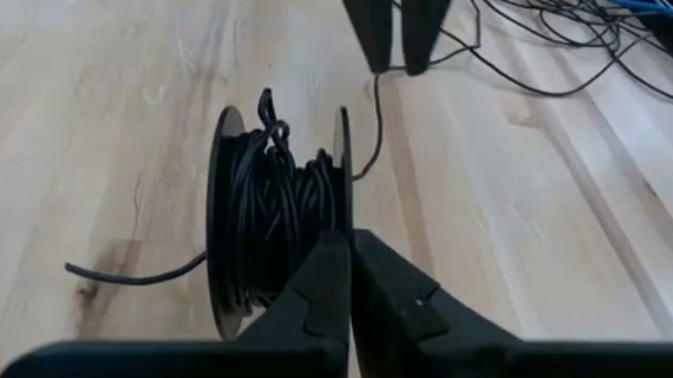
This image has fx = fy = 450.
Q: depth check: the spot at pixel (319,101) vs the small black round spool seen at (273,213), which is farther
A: spot at pixel (319,101)
